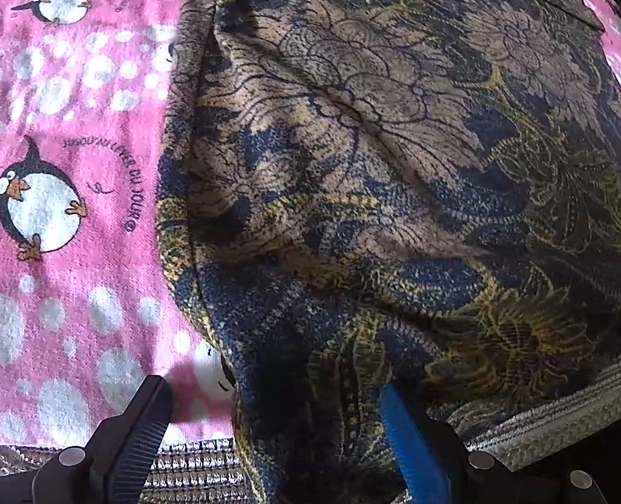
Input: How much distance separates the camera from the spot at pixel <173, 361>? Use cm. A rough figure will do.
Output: around 11 centimeters
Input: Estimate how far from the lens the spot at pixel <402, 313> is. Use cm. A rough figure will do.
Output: around 12 centimeters
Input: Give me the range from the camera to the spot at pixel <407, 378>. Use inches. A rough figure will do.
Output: around 4 inches
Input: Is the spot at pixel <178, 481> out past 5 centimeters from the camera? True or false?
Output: true
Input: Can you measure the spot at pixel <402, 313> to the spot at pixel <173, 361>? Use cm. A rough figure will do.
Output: around 8 centimeters
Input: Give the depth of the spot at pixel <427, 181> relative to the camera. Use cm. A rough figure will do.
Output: around 15 centimeters
